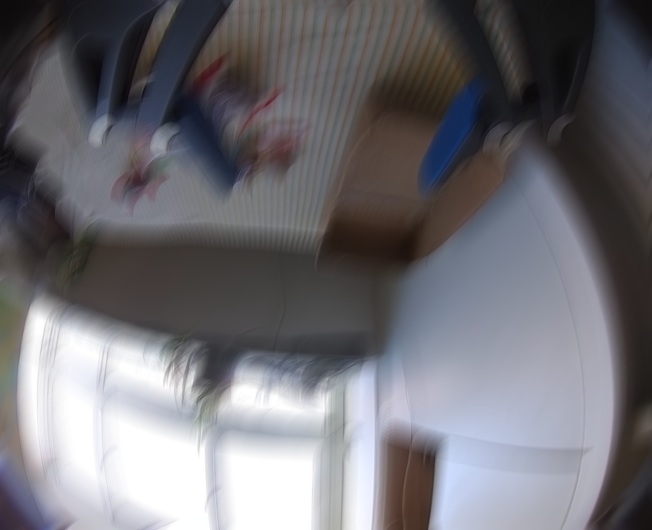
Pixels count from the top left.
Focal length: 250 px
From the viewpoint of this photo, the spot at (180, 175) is 11.9 inches away.
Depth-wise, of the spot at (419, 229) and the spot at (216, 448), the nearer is the spot at (419, 229).
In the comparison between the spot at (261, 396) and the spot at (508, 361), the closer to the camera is the spot at (508, 361).
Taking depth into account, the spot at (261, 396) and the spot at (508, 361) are 53.2 inches apart.
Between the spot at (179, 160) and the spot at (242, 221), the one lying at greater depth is the spot at (242, 221).
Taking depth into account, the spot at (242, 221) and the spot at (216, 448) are 55.4 inches apart.
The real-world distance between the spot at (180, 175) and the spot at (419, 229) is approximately 15.0 inches.
